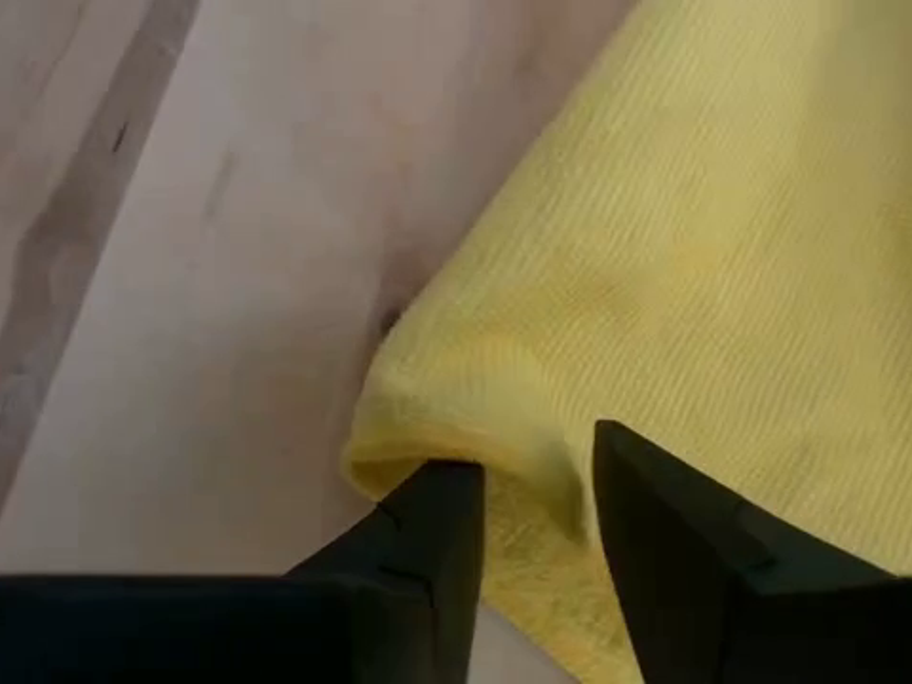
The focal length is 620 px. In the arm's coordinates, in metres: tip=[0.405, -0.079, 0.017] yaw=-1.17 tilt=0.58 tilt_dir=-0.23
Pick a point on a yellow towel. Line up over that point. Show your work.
Yellow towel: pixel (759, 274)
Going straight down, the gripper lands at: (535, 456)
Error right in the image: about 0.057 m
Error up in the image: about 0.038 m
Image right, in the arm's axes = (cos(yaw), sin(yaw)) = (cos(-1.17), sin(-1.17)) = (0.390, -0.921)
Image up, in the arm's axes = (-sin(yaw), cos(yaw)) = (0.921, 0.390)
Move = error right * image right + error up * image up = 0.057 * (0.390, -0.921) + 0.038 * (0.921, 0.390) = (0.057, -0.038) m
Target = tip + move = (0.405, -0.079) + (0.057, -0.038) = (0.462, -0.117) m
Length of the move = sqrt(0.057^2 + (-0.038)^2) = 0.069 m
Lined up before moving (within 0.02 m)? 0.069 >= 0.02, so no
